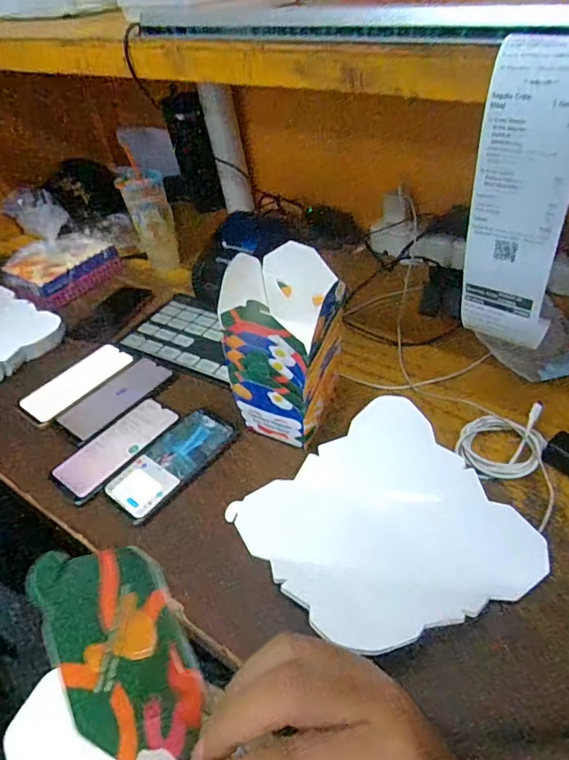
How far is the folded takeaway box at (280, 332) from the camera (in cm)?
57.2
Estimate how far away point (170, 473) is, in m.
0.622
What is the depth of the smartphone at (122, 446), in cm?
65.3
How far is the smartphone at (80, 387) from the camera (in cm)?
75.9
